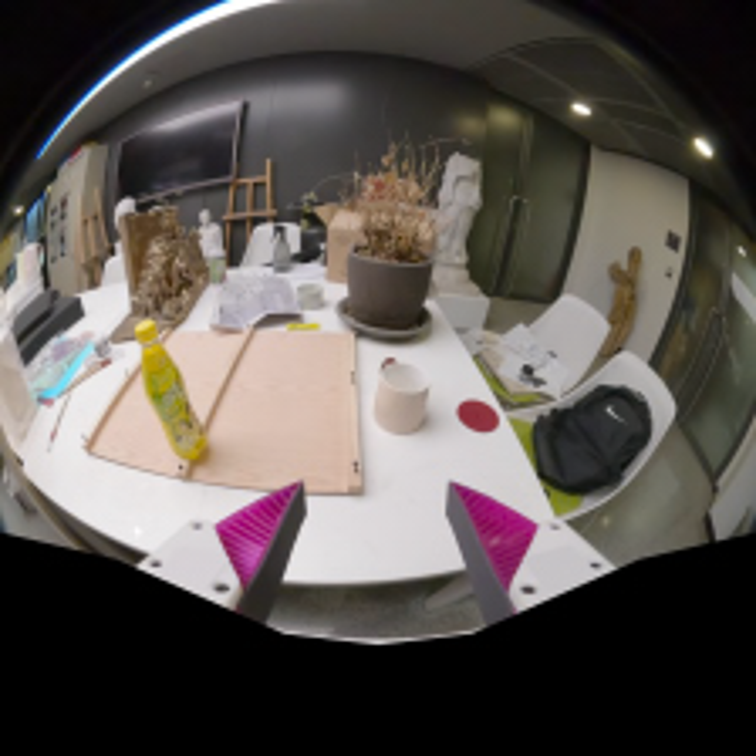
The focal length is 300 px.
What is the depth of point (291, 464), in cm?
43.3
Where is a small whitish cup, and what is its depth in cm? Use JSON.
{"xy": [403, 396], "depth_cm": 46.6}
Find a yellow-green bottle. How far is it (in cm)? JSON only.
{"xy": [170, 393], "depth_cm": 31.4}
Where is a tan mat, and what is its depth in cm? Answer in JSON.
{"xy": [254, 399], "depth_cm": 53.6}
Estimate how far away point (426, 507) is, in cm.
40.1
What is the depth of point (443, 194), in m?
2.05
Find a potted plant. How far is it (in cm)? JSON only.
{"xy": [393, 258], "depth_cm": 70.2}
